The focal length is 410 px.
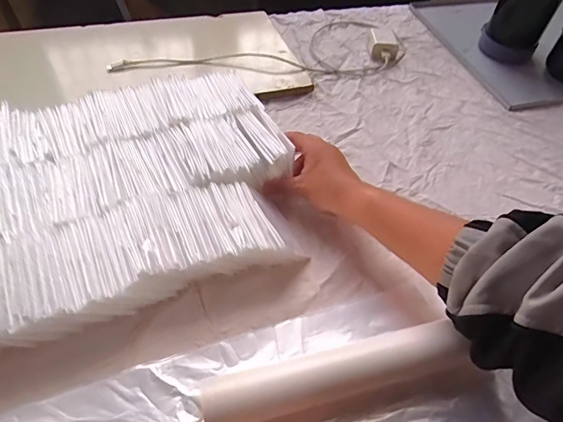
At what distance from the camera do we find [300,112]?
1.926 ft

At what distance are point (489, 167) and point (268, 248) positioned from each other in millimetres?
348

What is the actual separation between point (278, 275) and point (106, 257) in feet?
0.539

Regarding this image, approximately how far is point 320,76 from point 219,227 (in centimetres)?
35.5

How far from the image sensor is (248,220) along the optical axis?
40.1 centimetres

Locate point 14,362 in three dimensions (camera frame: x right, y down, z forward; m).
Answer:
(-0.226, 0.128, 0.346)

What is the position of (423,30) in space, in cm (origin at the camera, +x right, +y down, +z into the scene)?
(26.5, -33.7, 76.3)

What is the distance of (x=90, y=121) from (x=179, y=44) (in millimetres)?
1544

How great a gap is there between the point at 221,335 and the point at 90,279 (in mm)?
124

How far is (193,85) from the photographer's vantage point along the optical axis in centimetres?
50.8

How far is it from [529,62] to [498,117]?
17.9 centimetres

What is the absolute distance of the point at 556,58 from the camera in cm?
68.7

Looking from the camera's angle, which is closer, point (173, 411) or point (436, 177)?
point (173, 411)

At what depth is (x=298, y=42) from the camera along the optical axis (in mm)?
701

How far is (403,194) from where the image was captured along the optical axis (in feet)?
1.656

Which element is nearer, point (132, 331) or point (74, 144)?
point (132, 331)

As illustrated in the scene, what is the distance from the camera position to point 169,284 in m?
0.367

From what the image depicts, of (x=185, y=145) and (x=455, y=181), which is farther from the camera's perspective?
(x=455, y=181)

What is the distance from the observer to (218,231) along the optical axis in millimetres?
391

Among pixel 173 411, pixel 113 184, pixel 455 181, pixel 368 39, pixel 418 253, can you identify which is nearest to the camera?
pixel 173 411

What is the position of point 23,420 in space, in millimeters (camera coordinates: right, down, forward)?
(-196, 159, 311)

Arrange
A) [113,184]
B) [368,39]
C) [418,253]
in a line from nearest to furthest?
[418,253], [113,184], [368,39]

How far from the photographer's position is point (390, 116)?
0.595m
